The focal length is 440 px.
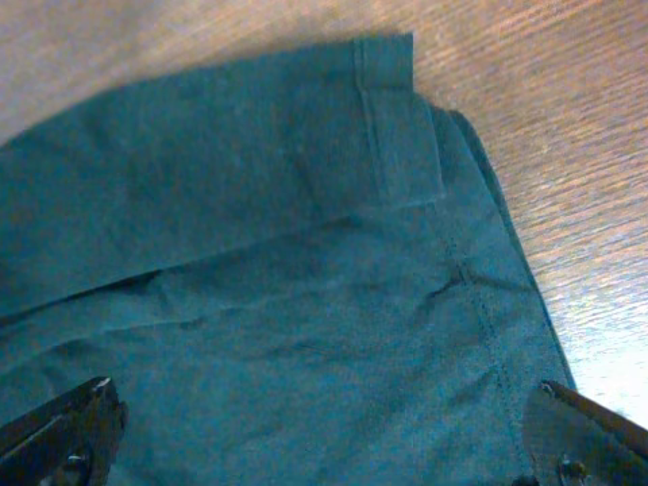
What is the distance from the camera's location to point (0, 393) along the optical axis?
22.5 centimetres

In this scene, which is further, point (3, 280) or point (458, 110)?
point (3, 280)

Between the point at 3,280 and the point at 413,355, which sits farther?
the point at 3,280

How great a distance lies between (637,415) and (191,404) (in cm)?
18.6

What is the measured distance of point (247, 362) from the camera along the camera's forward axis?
19.7 cm

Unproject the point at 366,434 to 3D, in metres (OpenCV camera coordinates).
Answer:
(0.018, 0.082, 0.188)

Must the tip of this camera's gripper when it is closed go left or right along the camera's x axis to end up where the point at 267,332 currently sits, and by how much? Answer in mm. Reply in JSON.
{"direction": "left", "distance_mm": 24}

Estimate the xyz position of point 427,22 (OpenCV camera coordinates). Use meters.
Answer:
(0.043, -0.092, 0.182)

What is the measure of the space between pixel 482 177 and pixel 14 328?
23.3 cm

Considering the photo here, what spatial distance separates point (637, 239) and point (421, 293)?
8.5 cm

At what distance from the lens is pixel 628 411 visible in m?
0.169

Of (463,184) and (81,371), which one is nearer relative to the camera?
(463,184)

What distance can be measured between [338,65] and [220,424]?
16.7 centimetres

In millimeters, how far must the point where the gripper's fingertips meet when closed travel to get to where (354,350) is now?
94

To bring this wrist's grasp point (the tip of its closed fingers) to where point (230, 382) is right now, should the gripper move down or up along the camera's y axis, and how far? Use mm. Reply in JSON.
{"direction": "down", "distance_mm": 29}

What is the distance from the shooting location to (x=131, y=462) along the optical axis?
208 millimetres

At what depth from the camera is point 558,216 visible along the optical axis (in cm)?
17.3

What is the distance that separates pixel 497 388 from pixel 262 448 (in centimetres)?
10.6

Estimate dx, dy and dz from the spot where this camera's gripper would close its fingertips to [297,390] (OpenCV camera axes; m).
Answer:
(-0.011, 0.031, 0.099)

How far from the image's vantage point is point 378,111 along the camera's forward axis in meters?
0.175

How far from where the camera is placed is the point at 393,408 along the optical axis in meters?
0.185

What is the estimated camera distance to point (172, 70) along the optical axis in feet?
0.673

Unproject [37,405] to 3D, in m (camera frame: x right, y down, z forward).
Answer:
(-0.146, 0.083, 0.221)

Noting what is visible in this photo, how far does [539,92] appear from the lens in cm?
17.4

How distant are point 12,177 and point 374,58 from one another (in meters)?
0.182
